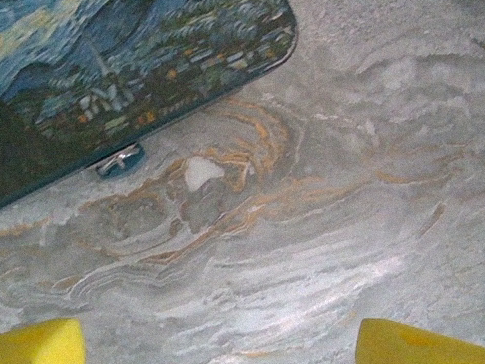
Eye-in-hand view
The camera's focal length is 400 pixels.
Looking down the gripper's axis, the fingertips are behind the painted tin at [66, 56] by 77mm.
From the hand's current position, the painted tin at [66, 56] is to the left.
